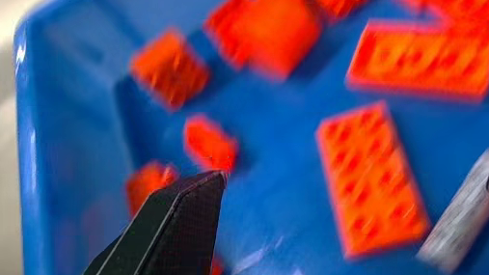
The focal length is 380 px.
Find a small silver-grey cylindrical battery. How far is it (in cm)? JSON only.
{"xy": [449, 242], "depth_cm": 13.4}
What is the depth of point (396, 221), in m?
0.145
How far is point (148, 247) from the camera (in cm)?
6.3
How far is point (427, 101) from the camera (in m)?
0.173
